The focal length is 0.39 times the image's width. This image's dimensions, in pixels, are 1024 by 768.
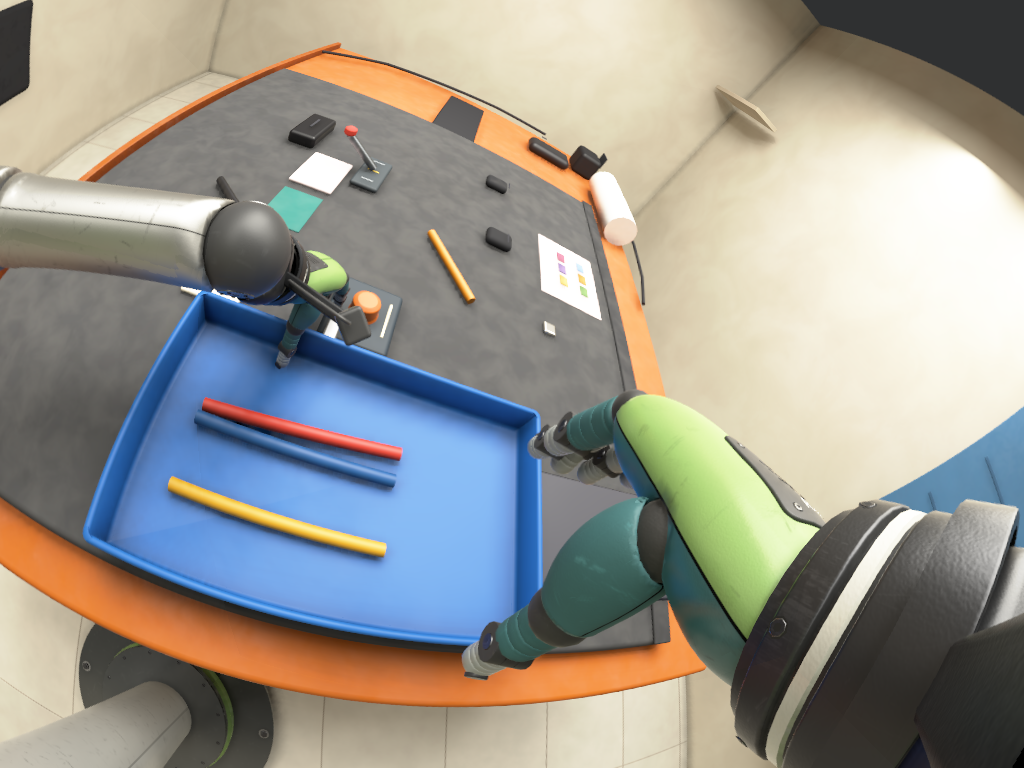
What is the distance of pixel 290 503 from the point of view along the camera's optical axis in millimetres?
351

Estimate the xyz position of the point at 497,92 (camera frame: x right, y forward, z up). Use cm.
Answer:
(-9.7, 219.2, 194.0)

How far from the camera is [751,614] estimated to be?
55 millimetres

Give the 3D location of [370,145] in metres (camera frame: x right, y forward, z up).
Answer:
(-0.329, 0.784, 0.555)

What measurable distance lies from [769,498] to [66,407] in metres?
0.567

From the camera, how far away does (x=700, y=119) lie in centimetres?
221.9

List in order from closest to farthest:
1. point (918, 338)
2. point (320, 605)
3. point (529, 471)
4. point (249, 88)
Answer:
1. point (320, 605)
2. point (529, 471)
3. point (249, 88)
4. point (918, 338)

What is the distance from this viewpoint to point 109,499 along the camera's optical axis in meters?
0.222

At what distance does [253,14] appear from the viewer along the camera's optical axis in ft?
4.864

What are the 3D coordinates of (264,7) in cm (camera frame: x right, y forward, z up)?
(-165.9, 146.4, 252.4)

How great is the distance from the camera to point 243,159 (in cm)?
55.6

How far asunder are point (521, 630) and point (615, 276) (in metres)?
1.107

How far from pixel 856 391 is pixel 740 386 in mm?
589

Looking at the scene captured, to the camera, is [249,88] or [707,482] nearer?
[707,482]

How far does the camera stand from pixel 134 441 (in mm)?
266

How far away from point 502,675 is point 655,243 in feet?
9.109

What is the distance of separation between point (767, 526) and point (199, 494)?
41.8 cm

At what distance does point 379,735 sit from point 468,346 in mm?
1047

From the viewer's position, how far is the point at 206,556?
0.904 feet

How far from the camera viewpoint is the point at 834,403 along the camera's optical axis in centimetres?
121.8

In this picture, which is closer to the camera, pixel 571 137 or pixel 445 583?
pixel 445 583

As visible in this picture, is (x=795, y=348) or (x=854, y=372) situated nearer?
(x=854, y=372)

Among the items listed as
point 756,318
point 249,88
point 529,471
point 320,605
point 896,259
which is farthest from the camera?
point 756,318
